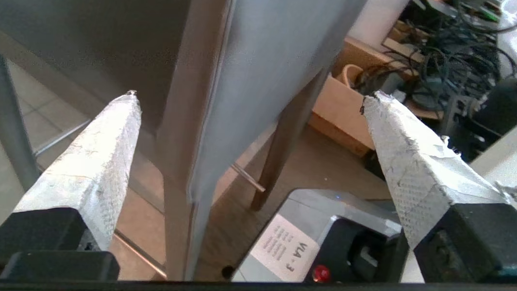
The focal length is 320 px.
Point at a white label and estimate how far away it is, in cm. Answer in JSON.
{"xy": [284, 250], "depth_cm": 56.8}
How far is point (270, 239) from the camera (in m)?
0.580
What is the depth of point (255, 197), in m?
0.805
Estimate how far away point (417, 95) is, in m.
0.935
